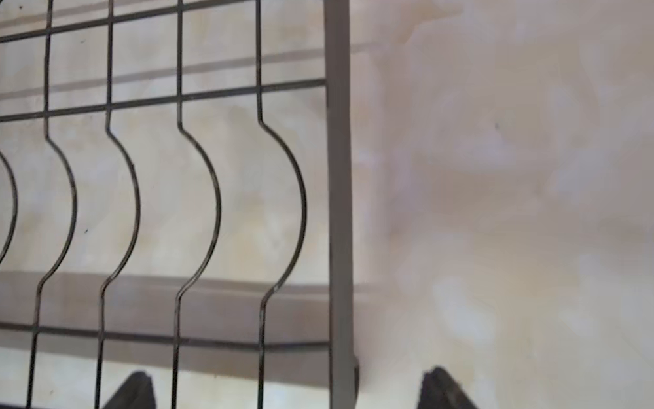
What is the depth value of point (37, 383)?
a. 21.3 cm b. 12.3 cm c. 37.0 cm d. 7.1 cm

a. 21.3 cm

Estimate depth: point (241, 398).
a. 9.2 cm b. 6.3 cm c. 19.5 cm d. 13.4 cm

c. 19.5 cm

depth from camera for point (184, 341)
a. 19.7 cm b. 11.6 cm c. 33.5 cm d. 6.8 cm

a. 19.7 cm

